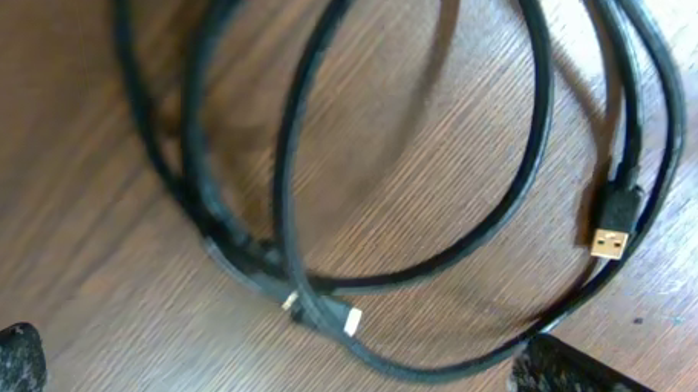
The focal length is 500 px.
Operator: Drag the gold-tipped plug near (x=613, y=236) horizontally toward the nearest side edge of the frame. Which of its sides is at the back, left or right?
Robot: left
Operator: If a vertical crop line were drawn between the gold-tipped plug near (x=613, y=236) and the small plug near (x=331, y=314), which side, left or right, should you keep to retain the small plug near (x=331, y=314)?
Robot: left
Operator: Suppose the image is mirrored top-to-bottom; is the small plug near (x=331, y=314) then positioned higher in it than the gold-tipped plug near (x=613, y=236)?
Robot: yes
